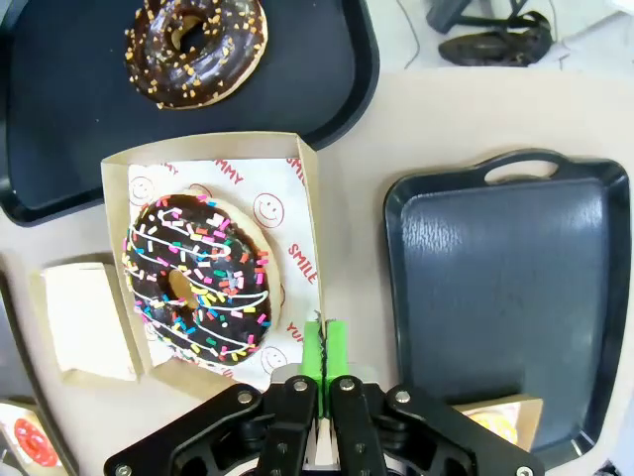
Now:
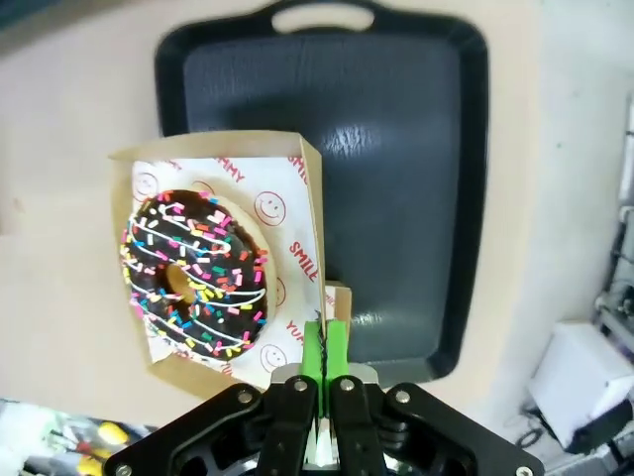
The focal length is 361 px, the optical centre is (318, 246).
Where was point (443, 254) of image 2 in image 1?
[594, 353]
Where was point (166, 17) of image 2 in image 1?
[376, 161]
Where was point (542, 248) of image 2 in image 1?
hidden
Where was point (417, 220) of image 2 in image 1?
[580, 331]
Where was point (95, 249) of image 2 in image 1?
hidden
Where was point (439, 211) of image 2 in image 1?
[594, 321]
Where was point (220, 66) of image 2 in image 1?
[437, 216]
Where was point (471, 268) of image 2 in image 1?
[615, 360]
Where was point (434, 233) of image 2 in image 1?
[590, 339]
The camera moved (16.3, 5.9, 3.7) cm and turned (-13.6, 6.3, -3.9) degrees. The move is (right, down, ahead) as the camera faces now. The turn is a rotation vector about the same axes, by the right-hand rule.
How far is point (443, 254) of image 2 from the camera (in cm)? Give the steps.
Match in image 1: (594, 353)
Lens distortion: too large to triangulate
Estimated depth ≈ 35.7 cm
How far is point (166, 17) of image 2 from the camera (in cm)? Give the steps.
Match in image 1: (376, 161)
Lens distortion: too large to triangulate
Estimated depth ≈ 25.8 cm
